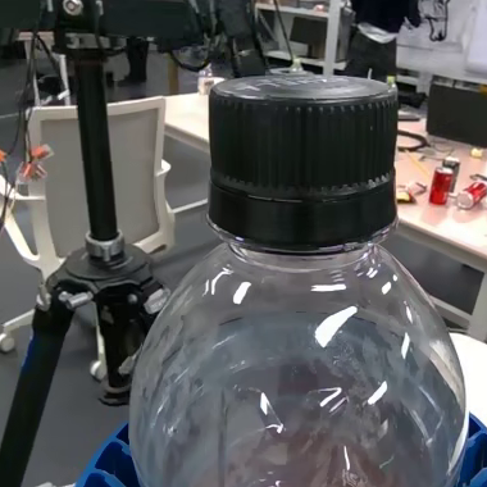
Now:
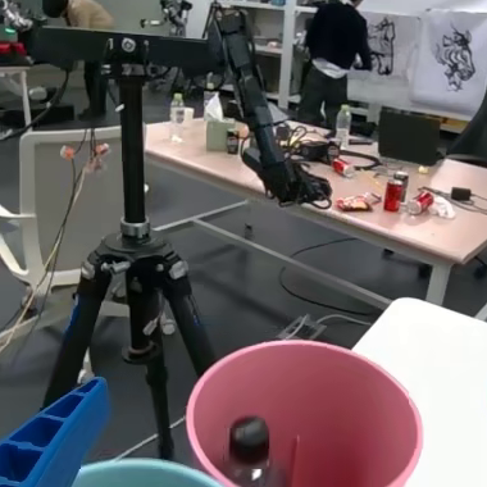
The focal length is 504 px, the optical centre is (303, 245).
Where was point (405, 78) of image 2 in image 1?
[460, 45]
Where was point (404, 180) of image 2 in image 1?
[454, 167]
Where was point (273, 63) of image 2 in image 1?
[319, 27]
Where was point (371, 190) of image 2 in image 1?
[415, 178]
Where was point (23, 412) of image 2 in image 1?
hidden
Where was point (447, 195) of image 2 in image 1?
out of view
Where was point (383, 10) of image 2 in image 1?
out of view
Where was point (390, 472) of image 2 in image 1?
out of view
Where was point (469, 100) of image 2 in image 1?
out of view
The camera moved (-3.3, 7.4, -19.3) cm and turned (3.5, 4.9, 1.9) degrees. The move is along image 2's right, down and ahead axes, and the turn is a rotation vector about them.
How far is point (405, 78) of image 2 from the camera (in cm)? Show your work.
Same point in image 1: (460, 45)
Lens distortion: small
With the camera's turn undone = (460, 45) rotated by (-3.5, -4.9, -1.9) degrees = (405, 80)
Parallax in y = 80 − 78 = 2 px, too small to triangulate
Depth by eye ≈ 597.9 cm
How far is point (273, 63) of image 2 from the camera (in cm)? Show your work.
Same point in image 1: (319, 27)
Lens distortion: small
With the camera's turn undone = (319, 27) rotated by (-3.5, -4.9, -1.9) degrees = (269, 63)
Parallax in x = 269 − 273 = -4 px, too small to triangulate
Depth by eye ≈ 746.4 cm
